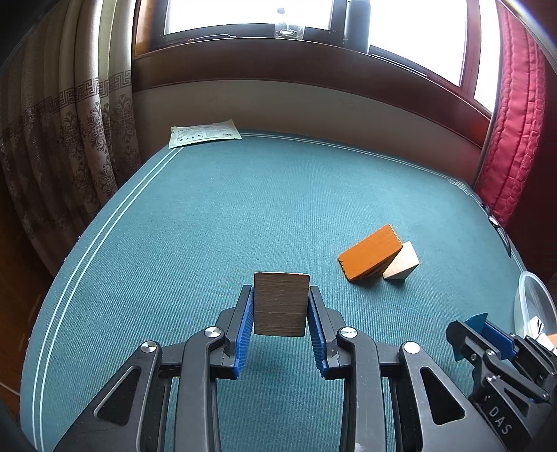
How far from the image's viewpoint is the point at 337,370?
0.063 metres

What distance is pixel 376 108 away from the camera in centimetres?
41.7

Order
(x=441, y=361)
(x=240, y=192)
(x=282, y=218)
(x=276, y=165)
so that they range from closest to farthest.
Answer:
1. (x=441, y=361)
2. (x=282, y=218)
3. (x=240, y=192)
4. (x=276, y=165)

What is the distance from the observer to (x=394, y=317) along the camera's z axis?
0.525ft

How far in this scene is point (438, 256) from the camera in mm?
219

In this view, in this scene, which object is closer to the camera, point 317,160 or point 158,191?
point 158,191

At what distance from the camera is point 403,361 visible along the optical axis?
0.057 meters

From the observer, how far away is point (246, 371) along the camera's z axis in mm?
122

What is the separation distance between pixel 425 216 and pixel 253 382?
0.323 meters

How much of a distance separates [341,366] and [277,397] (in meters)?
0.080

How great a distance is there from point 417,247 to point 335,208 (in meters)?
0.118

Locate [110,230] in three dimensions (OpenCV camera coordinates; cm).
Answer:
(-19.6, -0.6, 19.3)

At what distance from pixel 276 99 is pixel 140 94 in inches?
15.32

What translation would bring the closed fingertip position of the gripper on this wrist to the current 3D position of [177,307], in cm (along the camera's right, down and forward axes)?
(-8.0, 2.2, 1.8)

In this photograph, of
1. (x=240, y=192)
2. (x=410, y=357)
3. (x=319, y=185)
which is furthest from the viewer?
(x=319, y=185)

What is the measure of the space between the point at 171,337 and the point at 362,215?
247 millimetres

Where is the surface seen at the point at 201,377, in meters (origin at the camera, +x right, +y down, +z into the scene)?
(-0.024, 0.044, 0.053)

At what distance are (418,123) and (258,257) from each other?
0.548 metres

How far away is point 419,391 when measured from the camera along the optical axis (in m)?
0.042

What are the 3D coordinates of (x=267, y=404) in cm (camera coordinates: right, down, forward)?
(-0.7, 10.9, 10.7)

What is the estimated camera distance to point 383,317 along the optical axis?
0.526 ft

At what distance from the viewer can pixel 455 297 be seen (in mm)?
175

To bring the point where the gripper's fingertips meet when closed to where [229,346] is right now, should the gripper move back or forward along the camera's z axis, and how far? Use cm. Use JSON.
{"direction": "back", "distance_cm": 6.0}

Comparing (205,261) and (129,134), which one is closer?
(205,261)

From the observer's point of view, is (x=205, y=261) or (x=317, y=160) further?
(x=317, y=160)

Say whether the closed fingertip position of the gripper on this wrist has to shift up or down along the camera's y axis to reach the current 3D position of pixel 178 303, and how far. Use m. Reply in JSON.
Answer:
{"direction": "down", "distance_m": 0.019}

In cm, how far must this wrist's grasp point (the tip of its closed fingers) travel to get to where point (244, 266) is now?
6.4
